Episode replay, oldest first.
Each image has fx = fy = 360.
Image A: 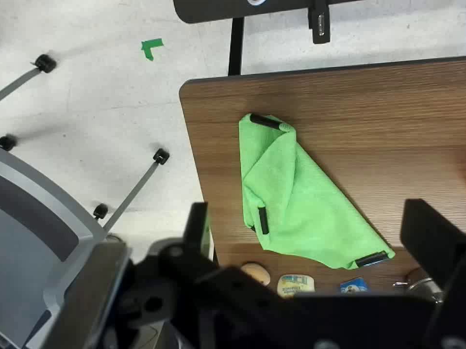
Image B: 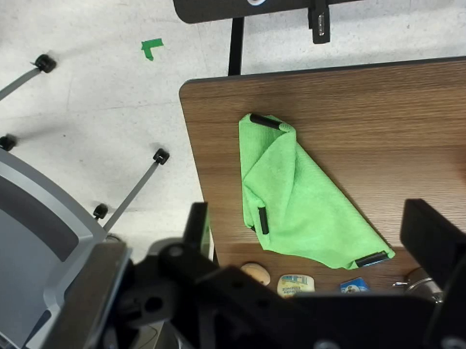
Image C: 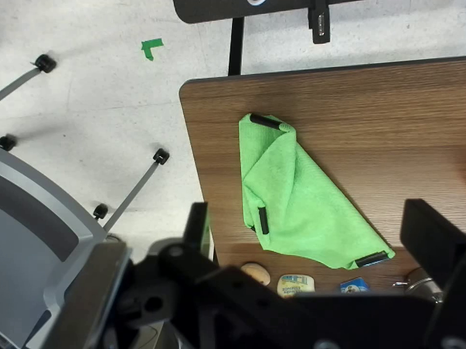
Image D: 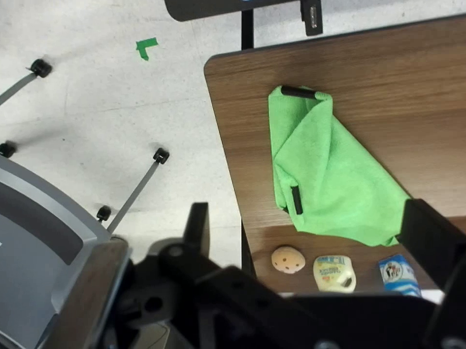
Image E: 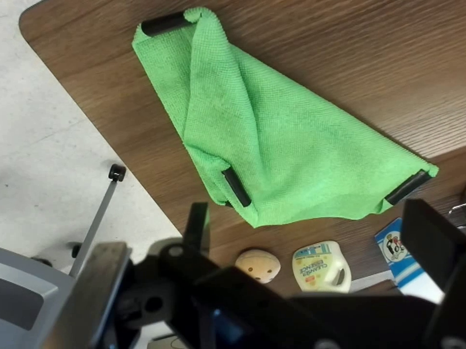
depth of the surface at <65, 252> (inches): 64.7
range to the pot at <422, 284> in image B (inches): 22.8
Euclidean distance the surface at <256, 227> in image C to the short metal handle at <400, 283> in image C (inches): 10.6
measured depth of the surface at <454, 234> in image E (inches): 4.9
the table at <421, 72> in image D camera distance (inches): 16.4
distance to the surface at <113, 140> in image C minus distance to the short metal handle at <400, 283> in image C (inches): 36.1
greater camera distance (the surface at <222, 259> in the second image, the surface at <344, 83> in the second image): surface at <222, 259> in the second image
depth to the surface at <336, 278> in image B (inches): 24.5
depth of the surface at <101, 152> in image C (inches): 61.6
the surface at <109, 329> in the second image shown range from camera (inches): 3.3
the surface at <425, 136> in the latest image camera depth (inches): 14.1
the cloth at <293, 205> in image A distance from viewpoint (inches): 21.3
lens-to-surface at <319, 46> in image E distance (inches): 12.2
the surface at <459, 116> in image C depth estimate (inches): 16.9
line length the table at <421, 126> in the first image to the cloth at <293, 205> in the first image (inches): 8.2
